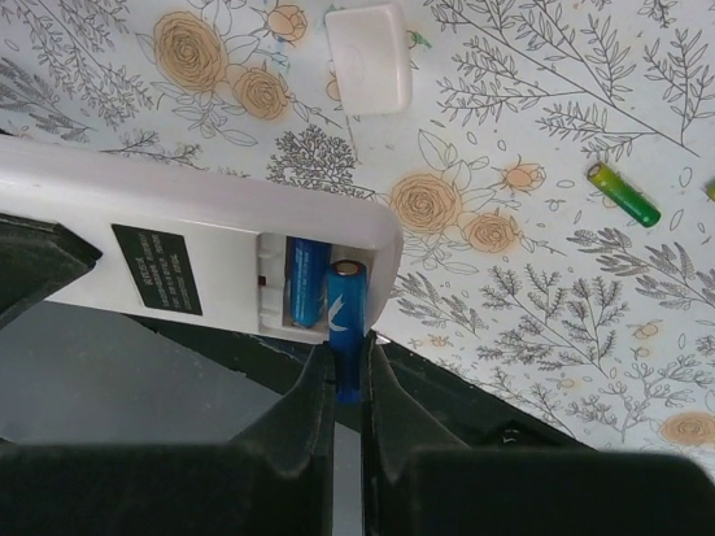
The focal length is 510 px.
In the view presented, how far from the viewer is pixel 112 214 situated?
0.115m

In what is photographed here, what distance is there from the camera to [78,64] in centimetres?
28.1

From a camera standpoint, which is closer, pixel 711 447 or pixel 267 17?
pixel 267 17

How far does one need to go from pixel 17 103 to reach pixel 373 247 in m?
0.295

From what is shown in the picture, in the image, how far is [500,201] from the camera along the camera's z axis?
0.915 ft

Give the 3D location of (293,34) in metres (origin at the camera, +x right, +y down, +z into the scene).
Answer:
(-0.030, -0.111, 0.247)

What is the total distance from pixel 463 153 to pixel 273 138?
0.341ft

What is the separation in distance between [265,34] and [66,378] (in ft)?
1.377

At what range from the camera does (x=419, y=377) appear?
0.386 meters

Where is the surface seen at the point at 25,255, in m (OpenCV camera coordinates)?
(-0.079, -0.003, 0.120)

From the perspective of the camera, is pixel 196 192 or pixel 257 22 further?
pixel 257 22

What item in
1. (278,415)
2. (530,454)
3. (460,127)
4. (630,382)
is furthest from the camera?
(630,382)

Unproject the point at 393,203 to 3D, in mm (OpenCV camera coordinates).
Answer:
(21, -37, 294)

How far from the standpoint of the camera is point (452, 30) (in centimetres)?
23.1

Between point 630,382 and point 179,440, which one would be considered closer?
point 630,382

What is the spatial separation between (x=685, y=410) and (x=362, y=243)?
33.9cm

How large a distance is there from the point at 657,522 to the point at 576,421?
38.9 cm

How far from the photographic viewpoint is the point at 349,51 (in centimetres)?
24.3

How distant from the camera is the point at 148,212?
0.373 ft

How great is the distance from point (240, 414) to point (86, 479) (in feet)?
1.540

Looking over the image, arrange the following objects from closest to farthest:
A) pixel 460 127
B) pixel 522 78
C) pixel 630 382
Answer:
pixel 522 78, pixel 460 127, pixel 630 382

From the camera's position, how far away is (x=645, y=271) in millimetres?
286

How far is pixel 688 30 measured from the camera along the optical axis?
212mm
